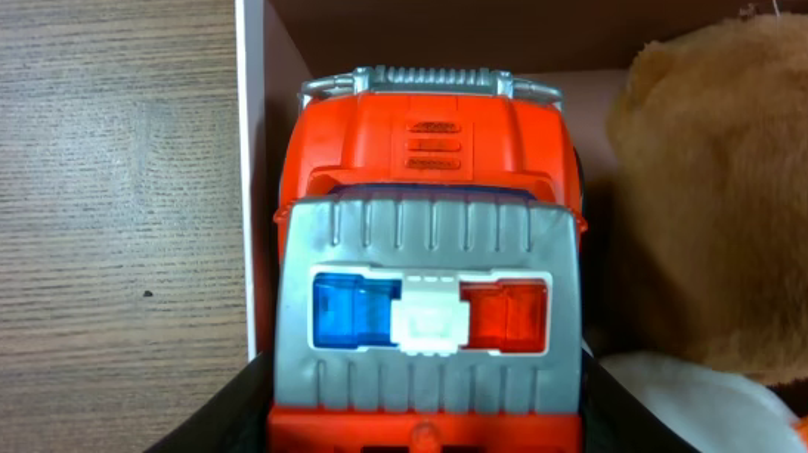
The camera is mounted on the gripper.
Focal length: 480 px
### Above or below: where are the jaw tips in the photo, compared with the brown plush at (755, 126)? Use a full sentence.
The jaw tips appear below the brown plush at (755, 126) in the photo.

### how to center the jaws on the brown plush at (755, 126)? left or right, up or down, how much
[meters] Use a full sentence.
Centering the claw on the brown plush means moving it 0.081 metres right and 0.035 metres up.

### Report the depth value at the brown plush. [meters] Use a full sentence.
Relative to the camera, the brown plush sits at a depth of 0.117 metres.

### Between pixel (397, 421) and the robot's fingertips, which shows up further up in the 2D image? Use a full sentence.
In the 2D image, the robot's fingertips appear further up.

